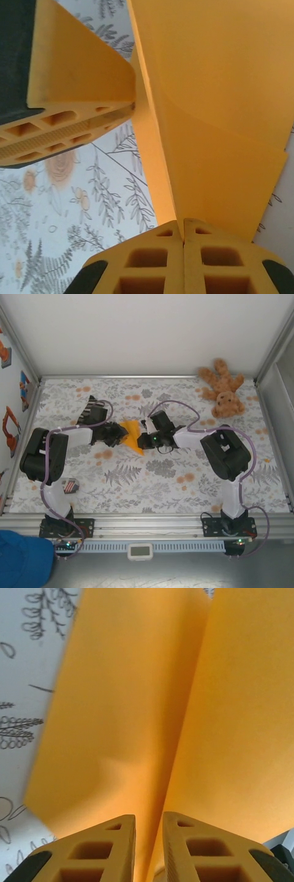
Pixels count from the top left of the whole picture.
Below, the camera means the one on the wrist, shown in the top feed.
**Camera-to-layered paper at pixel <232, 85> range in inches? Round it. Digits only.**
4

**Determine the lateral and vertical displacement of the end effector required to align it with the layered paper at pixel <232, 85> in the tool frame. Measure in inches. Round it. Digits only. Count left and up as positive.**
(-1, +2)

